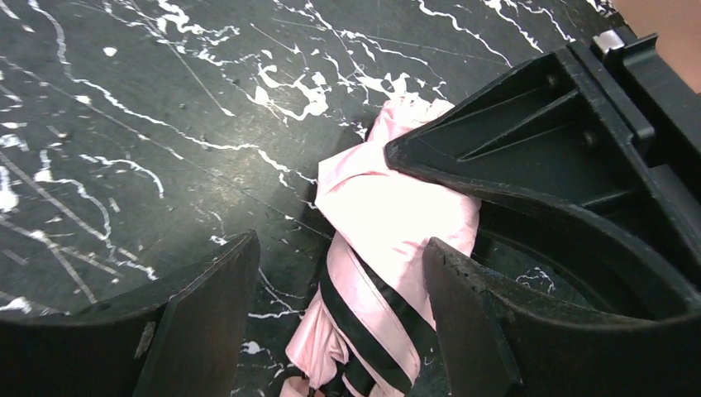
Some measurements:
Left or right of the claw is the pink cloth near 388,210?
That's right.
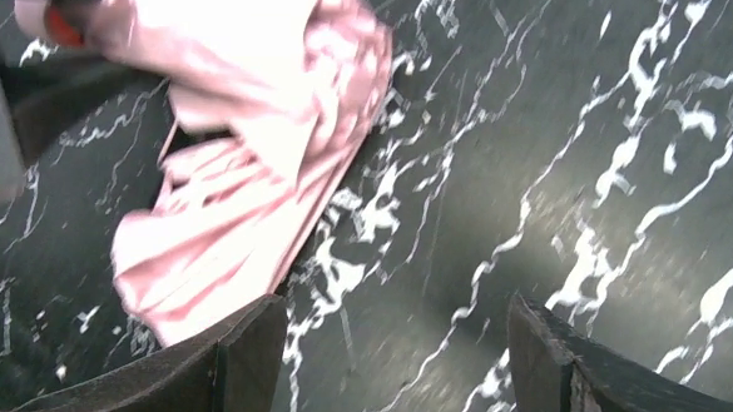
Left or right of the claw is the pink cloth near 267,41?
That's left.
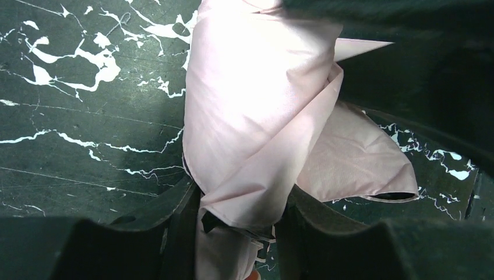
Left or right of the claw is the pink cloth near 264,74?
That's right.
